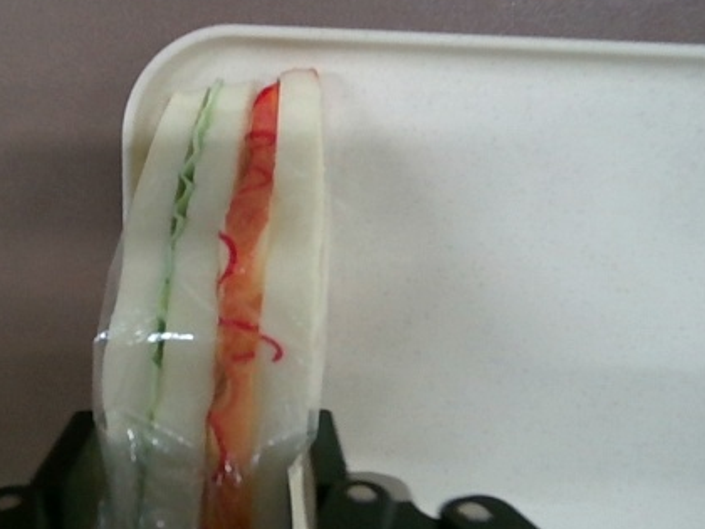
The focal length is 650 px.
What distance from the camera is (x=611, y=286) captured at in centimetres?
20.9

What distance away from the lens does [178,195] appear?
0.495 ft

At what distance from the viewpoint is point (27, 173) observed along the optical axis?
21.1cm

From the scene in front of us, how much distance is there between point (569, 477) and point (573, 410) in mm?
24

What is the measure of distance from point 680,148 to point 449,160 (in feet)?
0.215

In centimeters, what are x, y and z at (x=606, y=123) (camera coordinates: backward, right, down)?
(-19.5, 7.3, -4.1)

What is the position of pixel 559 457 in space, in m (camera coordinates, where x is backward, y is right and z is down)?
(-0.226, 0.067, 0.063)

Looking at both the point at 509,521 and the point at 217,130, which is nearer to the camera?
the point at 509,521

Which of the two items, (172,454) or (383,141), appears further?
(383,141)

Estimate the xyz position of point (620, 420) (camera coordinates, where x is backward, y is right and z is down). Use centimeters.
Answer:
(-22.1, 8.5, 5.0)

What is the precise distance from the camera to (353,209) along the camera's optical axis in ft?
0.674

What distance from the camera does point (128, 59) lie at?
19.9 centimetres

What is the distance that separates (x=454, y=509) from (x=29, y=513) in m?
0.068

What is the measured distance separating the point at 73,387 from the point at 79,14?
0.131 m

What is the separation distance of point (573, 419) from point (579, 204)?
7.1cm

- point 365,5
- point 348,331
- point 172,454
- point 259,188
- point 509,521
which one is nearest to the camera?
point 509,521

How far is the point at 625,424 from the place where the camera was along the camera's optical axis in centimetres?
22.1

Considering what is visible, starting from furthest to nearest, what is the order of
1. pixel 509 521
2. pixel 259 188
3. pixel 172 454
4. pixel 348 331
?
pixel 348 331, pixel 259 188, pixel 172 454, pixel 509 521

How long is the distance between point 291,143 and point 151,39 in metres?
0.072

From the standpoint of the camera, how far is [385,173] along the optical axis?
0.662 ft

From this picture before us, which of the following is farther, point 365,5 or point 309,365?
point 365,5

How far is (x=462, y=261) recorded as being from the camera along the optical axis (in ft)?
0.685

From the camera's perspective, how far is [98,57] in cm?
19.9
